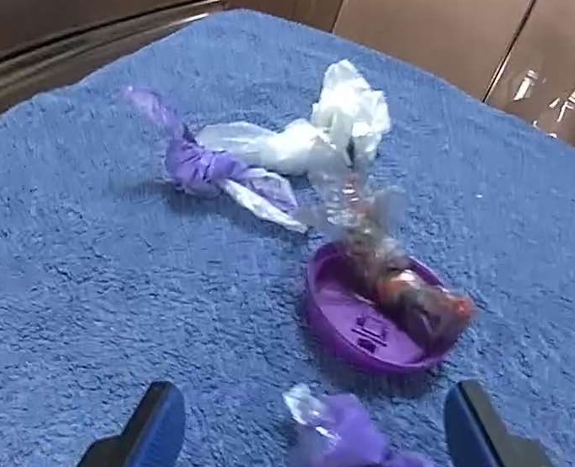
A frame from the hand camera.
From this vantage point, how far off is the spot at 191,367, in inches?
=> about 8.7in
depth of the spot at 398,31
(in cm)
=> about 127.5cm
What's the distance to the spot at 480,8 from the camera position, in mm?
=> about 1147mm
